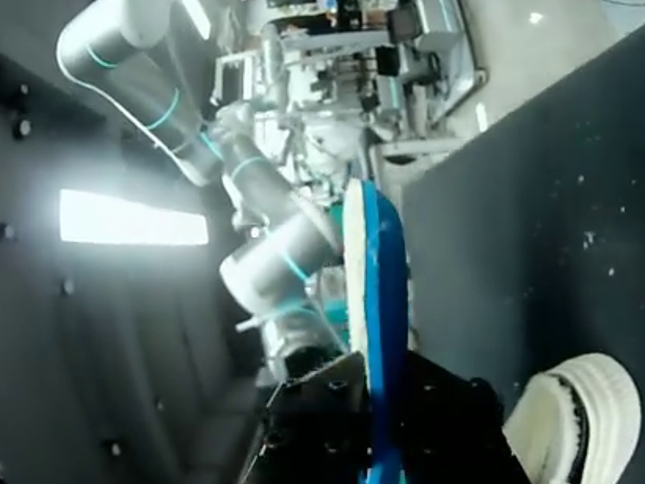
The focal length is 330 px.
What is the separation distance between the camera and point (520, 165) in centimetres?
22.6

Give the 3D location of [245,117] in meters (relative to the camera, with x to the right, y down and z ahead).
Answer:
(-0.352, -0.535, 1.358)

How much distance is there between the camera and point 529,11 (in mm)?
931

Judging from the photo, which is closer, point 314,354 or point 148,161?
point 314,354

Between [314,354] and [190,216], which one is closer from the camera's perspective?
[314,354]

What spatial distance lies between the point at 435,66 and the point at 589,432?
7.602 feet

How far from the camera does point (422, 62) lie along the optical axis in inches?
77.13

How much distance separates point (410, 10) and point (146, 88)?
66.35 inches

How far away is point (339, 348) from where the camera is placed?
1.422 ft

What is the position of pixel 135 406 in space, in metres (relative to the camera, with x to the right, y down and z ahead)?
(-2.014, 1.659, 2.741)

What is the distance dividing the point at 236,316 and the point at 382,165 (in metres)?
4.748

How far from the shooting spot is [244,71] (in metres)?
4.558

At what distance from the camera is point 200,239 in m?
3.636

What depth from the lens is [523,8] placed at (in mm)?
965

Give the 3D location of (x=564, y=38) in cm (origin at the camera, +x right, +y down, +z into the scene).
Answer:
(82.6, -74.2, 78.4)

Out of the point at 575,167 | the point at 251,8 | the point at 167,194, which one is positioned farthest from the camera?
the point at 251,8

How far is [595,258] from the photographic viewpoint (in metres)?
0.149

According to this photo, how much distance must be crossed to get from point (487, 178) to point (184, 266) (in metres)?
4.658

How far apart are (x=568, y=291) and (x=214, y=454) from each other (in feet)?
15.082

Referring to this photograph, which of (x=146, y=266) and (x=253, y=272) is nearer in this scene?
(x=253, y=272)

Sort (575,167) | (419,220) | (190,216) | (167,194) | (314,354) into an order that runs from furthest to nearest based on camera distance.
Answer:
(167,194), (190,216), (419,220), (314,354), (575,167)

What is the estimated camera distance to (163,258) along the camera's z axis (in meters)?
3.870

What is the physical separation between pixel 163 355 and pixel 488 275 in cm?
409.2
